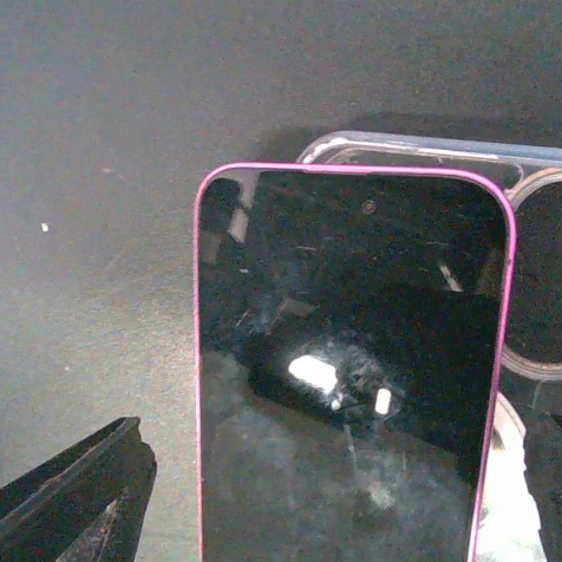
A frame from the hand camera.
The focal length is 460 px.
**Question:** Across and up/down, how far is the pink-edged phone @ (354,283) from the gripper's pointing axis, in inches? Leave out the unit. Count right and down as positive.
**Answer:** (0.1, -1.2)

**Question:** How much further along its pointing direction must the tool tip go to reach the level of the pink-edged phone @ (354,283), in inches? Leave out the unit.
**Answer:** 0.5

